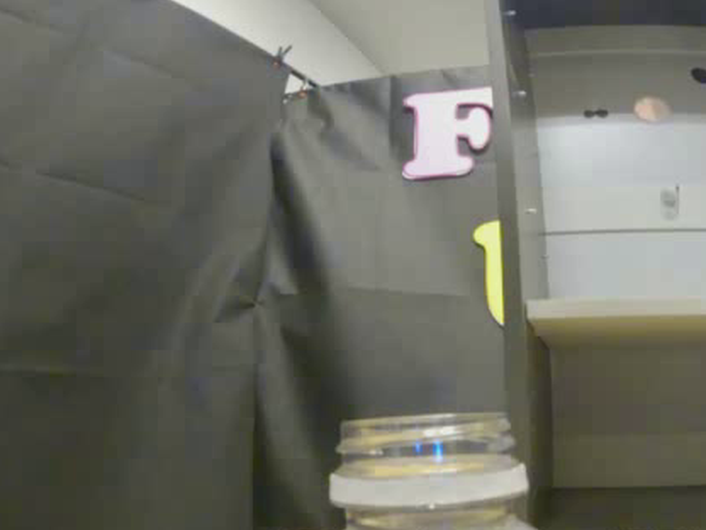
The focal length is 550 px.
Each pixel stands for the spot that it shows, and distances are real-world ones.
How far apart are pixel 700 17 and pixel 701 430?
2.536 feet

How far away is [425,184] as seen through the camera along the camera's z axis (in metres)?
1.307

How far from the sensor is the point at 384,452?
96mm

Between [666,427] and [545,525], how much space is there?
26.4cm

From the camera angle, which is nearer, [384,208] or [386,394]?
[386,394]

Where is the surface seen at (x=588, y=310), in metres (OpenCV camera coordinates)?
(0.178, 0.034, 0.385)

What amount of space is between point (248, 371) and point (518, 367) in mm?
804

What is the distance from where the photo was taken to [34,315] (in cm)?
82.9

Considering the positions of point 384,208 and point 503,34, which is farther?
point 384,208

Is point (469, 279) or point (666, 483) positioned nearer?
point (666, 483)

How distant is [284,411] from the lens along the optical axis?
42.85 inches

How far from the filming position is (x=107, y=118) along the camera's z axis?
1047 mm

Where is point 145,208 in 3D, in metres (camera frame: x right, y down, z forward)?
(-0.430, -0.152, 1.074)

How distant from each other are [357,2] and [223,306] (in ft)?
7.515

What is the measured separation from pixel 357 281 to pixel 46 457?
0.735 metres

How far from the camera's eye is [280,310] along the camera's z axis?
46.68 inches

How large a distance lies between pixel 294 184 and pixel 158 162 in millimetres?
353

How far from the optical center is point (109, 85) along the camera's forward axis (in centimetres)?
106.5

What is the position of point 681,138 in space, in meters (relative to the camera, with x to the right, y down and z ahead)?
(0.457, -0.241, 0.679)

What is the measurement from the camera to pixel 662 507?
0.435 metres

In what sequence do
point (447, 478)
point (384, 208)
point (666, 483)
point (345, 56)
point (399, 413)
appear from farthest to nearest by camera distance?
point (345, 56) → point (384, 208) → point (399, 413) → point (666, 483) → point (447, 478)

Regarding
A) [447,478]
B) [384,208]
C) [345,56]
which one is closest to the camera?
[447,478]

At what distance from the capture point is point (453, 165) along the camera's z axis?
4.295 feet
